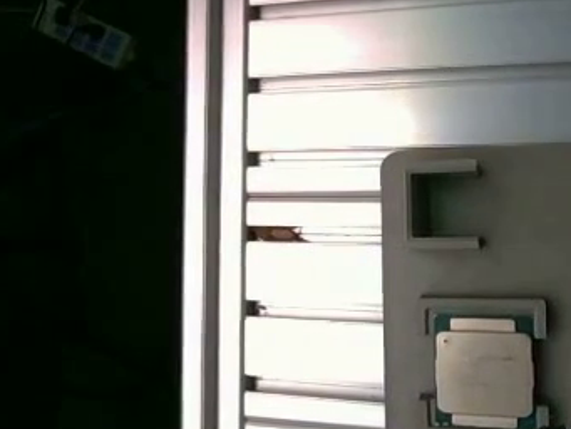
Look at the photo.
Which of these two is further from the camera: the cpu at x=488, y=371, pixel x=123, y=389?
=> My answer is pixel x=123, y=389.
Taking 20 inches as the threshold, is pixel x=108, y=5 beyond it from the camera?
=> Yes.
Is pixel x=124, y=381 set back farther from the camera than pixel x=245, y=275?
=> Yes.
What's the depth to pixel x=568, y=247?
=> Roughly 11.5 inches.
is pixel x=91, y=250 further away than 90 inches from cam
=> No.
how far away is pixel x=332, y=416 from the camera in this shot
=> Approximately 13.0 inches.
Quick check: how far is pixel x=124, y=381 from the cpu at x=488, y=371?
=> It's about 46.2 inches.
